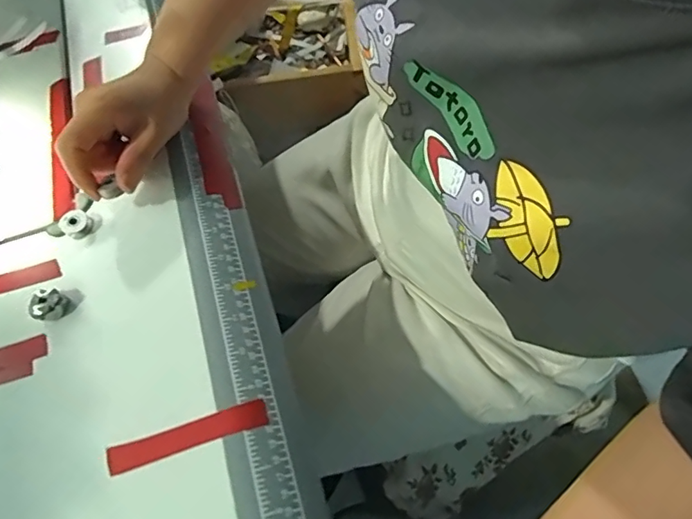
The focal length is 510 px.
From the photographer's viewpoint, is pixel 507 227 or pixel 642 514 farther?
pixel 642 514

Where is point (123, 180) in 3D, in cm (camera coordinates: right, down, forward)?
(-16.1, -5.8, 37.2)

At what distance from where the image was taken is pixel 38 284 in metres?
0.375

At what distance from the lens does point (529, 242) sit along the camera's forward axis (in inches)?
9.58

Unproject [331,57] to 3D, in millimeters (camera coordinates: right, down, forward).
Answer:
(-25, -364, 910)

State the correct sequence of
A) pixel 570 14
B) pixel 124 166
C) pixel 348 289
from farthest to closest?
1. pixel 348 289
2. pixel 124 166
3. pixel 570 14

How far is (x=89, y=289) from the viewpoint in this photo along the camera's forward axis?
37.7 cm

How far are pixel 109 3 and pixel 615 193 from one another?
21.74 inches

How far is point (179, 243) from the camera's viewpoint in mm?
385

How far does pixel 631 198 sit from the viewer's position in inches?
8.02

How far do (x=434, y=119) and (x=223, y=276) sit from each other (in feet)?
0.616

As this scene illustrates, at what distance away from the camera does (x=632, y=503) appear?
0.932 ft

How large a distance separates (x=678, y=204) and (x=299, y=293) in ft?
1.757

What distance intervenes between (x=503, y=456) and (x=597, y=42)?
51.5 cm

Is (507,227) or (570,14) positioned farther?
(507,227)

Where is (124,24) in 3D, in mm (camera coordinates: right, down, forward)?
(-227, -241, 526)

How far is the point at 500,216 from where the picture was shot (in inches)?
9.98

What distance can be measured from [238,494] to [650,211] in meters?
0.267

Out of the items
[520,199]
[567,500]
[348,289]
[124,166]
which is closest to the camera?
[520,199]

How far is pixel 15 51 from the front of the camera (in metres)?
0.502

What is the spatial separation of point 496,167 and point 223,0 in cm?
28.7

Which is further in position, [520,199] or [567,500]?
[567,500]

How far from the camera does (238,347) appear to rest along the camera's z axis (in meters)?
0.346
